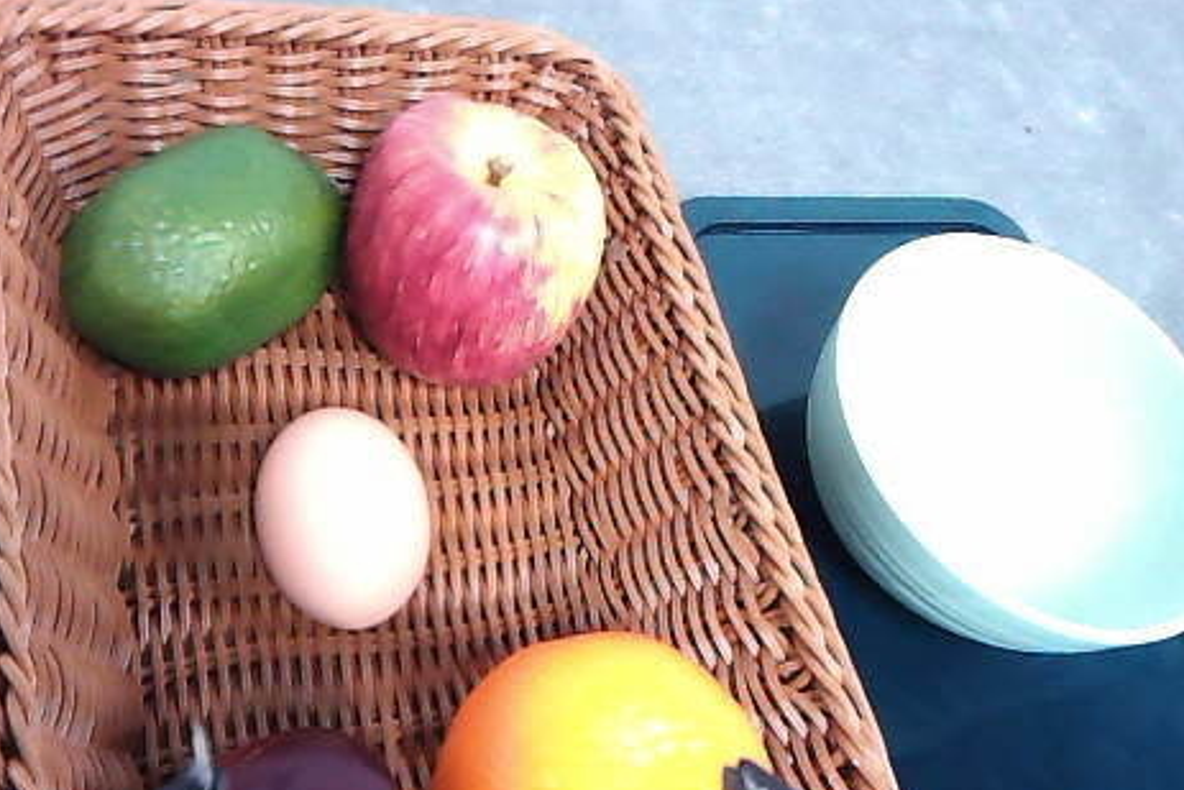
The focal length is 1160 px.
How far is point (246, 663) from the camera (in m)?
0.297
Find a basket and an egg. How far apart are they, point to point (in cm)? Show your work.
Basket: pixel (19, 420), depth: about 26.0 cm
Egg: pixel (341, 520), depth: about 28.0 cm
Offset across the image: about 7.3 cm
Depth offset = 28.0 - 26.0 = 2.0 cm
Total distance = sqrt(offset across the image^2 + depth offset^2) = sqrt(7.3^2 + 2.0^2) = 7.6 cm
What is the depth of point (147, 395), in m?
0.323
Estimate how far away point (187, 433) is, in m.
0.321
